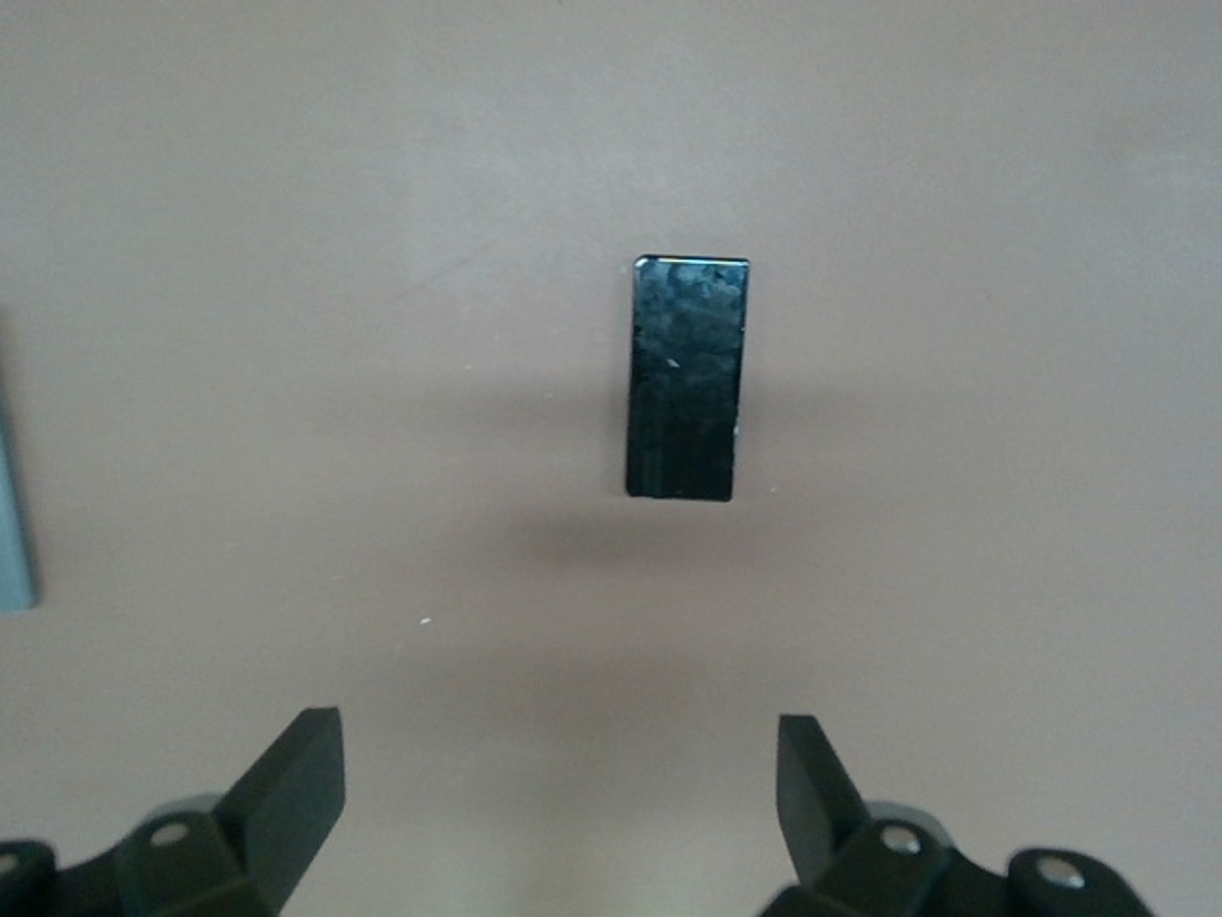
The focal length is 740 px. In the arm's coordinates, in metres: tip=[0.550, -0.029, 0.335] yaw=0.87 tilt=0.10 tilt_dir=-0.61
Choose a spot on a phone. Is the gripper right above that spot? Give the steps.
Phone: at (690, 300)
Where the gripper would land: (590, 443)
Offset right in the image ≈ 0.065 m
Offset up in the image ≈ 0.092 m
Image right, in the arm's axes = (cos(yaw), sin(yaw)) = (cos(0.87), sin(0.87)) = (0.645, 0.764)
Image up, in the arm's axes = (-sin(yaw), cos(yaw)) = (-0.764, 0.645)
Move = offset right × image right + offset up × image up = 0.065 × (0.645, 0.764) + 0.092 × (-0.764, 0.645) = (-0.028, 0.109) m
New position = tip + move = (0.550, -0.029) + (-0.028, 0.109) = (0.522, 0.080) m
Length of the move = √((-0.028)² + 0.109²) = 0.113 m
Lined up (within 0.02 m)? 0.113 ≥ 0.02, so no
